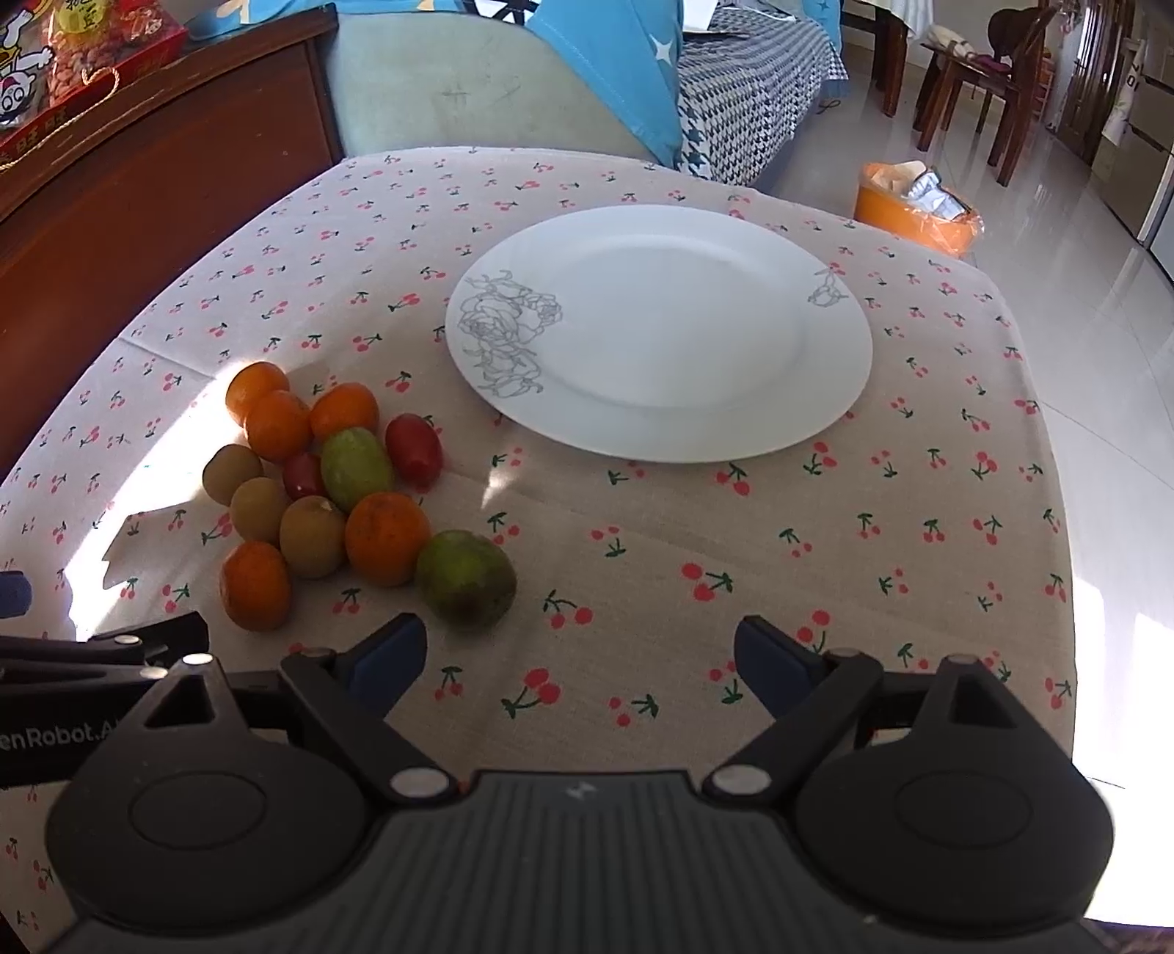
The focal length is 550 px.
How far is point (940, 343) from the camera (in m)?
0.250
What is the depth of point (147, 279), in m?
0.300
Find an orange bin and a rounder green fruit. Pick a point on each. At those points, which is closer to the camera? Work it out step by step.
Orange bin: at (913, 216), depth ≈ 54.7 cm
Rounder green fruit: at (467, 580), depth ≈ 15.6 cm
Compare the depths: 15.6 < 54.7
Closer to the camera: rounder green fruit
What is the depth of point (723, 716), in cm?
15.3
